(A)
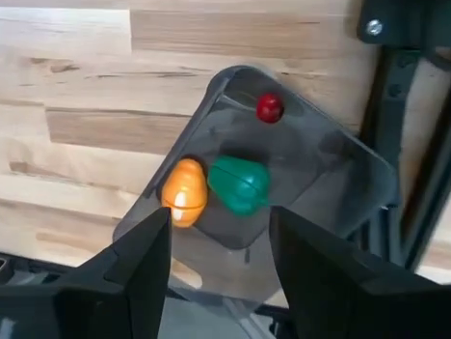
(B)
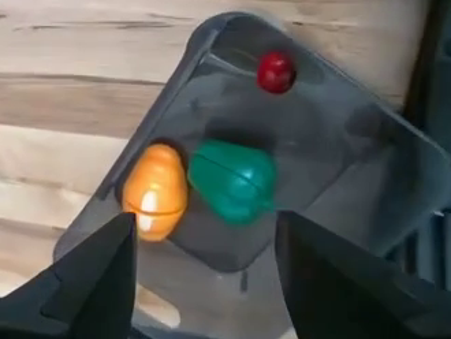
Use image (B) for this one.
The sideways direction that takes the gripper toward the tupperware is right.
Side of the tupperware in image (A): right.
